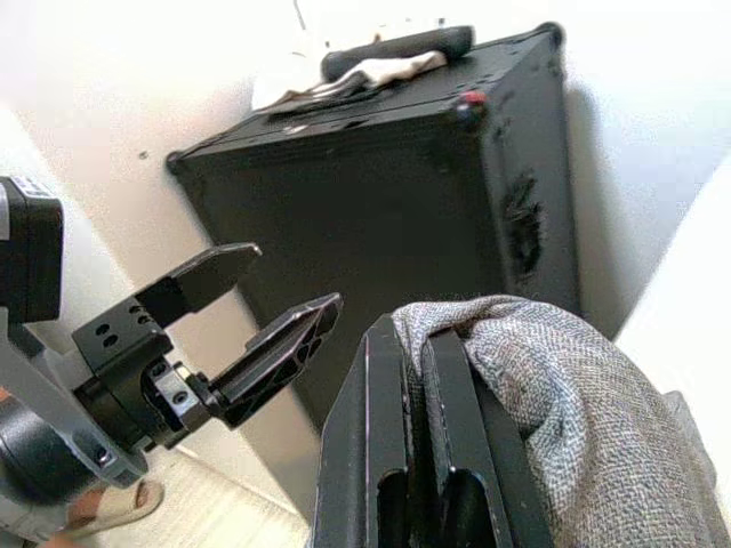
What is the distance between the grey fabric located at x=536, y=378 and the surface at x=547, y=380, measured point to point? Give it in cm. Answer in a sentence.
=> The distance of the grey fabric located at x=536, y=378 from the surface at x=547, y=380 is about 0.2 centimetres.
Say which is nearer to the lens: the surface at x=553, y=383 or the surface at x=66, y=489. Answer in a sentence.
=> Of the surface at x=66, y=489 and the surface at x=553, y=383, the one nearer the lens is the surface at x=553, y=383.
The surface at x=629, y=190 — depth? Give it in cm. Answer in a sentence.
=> The image puts the surface at x=629, y=190 at a depth of 66.8 centimetres.
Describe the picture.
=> A gripper holds a piece of grey cloth while another open robot gripper is at the left, with a large black case against a pale wall behind them.
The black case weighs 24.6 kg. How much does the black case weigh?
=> The black case weighs 24.6 kg.
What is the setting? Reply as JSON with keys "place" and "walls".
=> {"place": "indoors", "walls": "white"}
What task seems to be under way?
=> Handling a grey cloth
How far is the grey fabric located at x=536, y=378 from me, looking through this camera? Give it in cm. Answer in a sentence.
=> The range from the camera to the grey fabric located at x=536, y=378 is 8.3 centimetres.
